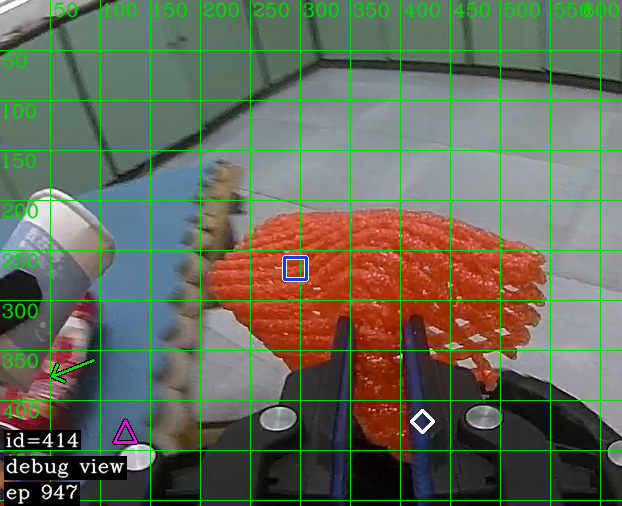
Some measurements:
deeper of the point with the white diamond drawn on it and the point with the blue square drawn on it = the point with the blue square drawn on it
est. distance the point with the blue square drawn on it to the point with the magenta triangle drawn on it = 0.198 m
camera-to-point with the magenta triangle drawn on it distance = 0.274 m
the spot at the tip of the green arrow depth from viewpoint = 0.282 m
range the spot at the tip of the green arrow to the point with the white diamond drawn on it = 0.292 m
